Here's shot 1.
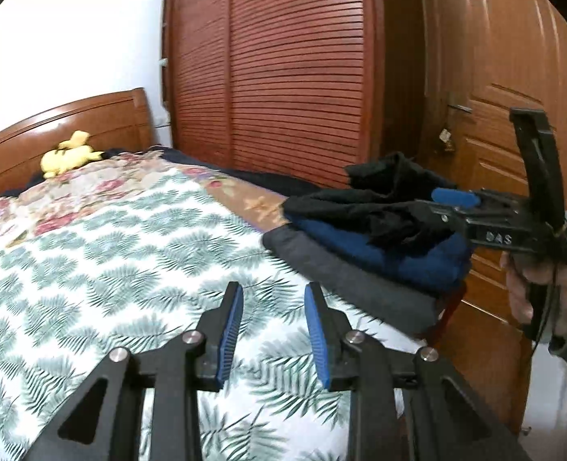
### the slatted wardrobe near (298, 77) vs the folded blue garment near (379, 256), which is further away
The slatted wardrobe is the more distant one.

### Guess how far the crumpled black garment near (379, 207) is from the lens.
37.1 cm, roughly.

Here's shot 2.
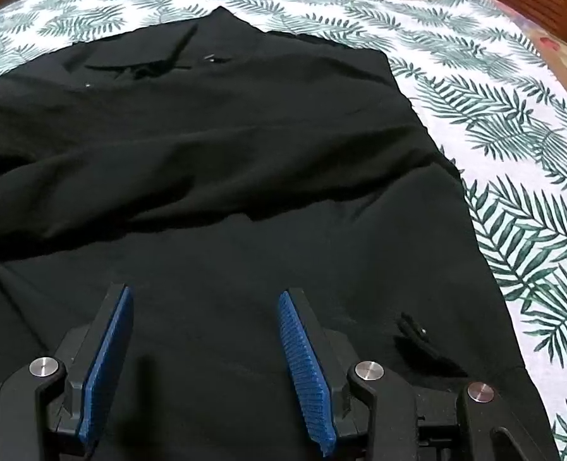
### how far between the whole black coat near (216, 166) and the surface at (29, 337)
~14.1 cm

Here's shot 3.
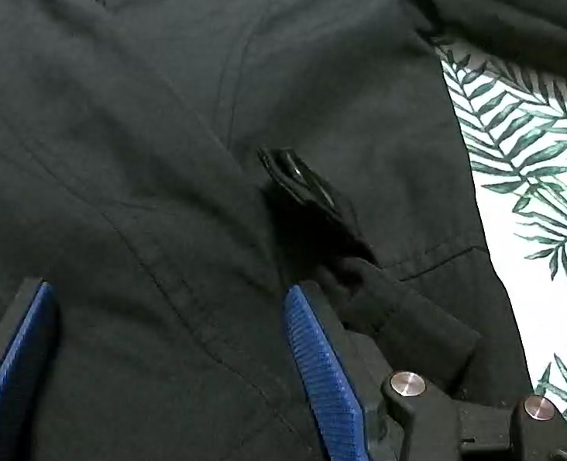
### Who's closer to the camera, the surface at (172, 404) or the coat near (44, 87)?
The surface at (172, 404) is closer to the camera.

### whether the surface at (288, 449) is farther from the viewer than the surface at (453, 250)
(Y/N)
N

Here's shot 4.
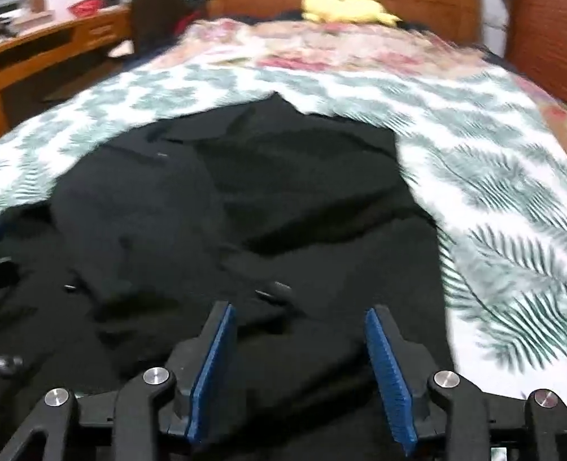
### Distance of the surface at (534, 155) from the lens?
About 42.2 cm.

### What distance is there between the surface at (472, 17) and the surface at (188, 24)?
Just about 147.8 cm.

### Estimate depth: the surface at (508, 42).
About 117.4 cm from the camera.

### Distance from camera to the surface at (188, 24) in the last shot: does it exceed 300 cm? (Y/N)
N

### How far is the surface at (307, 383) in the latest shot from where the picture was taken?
The surface at (307, 383) in the latest shot sits about 14.8 cm away.

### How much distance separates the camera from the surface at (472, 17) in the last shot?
Its depth is about 136.9 cm.

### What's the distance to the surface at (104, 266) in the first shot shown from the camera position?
I'd say 52.2 cm.

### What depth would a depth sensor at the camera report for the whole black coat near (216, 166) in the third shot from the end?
Looks like 22.5 cm.

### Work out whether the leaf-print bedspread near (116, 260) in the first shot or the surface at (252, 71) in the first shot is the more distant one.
The surface at (252, 71) in the first shot, I'd say.

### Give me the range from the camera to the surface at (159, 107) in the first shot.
The camera is 170.1 cm from the surface at (159, 107) in the first shot.

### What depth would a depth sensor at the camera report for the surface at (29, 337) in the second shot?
Maybe 14.8 cm.

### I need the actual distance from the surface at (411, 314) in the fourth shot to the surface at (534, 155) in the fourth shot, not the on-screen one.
Roughly 39.4 cm in a straight line.

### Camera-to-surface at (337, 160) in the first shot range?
I'd estimate 76.6 cm.

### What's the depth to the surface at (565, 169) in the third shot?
Somewhere near 20.9 cm.

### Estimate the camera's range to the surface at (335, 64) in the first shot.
Close to 62.2 cm.

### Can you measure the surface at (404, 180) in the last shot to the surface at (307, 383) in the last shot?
Looks like 23.5 cm.

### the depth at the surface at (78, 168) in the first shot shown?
It's 112.2 cm away.

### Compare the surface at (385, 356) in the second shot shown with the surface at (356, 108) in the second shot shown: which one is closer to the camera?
I'd say the surface at (385, 356) in the second shot shown.

